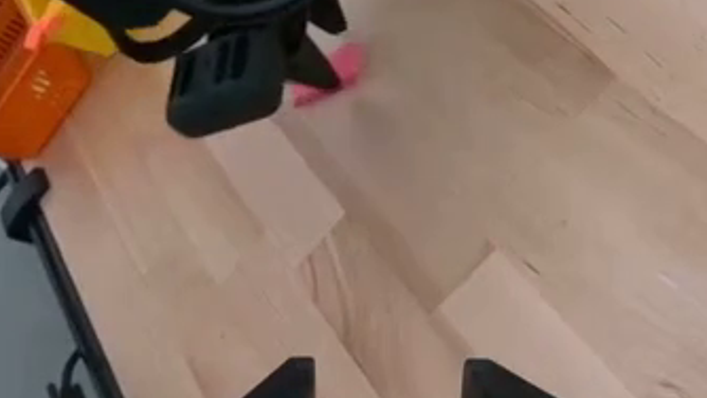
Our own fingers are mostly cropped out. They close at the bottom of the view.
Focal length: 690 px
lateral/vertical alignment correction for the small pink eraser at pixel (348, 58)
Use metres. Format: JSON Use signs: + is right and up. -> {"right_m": -0.001, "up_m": 0.029}
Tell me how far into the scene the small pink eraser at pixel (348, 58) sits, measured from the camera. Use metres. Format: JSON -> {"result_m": 0.401}
